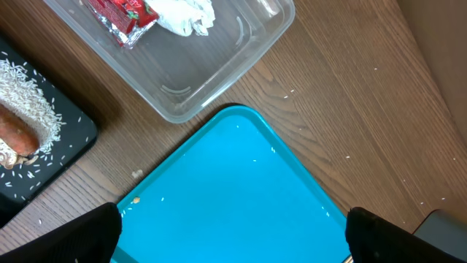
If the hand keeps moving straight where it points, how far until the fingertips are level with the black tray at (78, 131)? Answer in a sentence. Along the gripper's pointing direction, the black tray at (78, 131) lies ahead of the fingertips by 19.7 centimetres.
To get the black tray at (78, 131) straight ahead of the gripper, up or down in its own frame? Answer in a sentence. In the gripper's frame, pointing straight at the black tray at (78, 131) requires the gripper to move down.
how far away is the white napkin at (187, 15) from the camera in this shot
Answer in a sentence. The white napkin at (187, 15) is at a depth of 27.8 centimetres.
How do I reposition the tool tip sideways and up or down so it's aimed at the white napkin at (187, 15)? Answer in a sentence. Centering the claw on the white napkin at (187, 15) means moving it 5.6 centimetres left and 7.4 centimetres up.
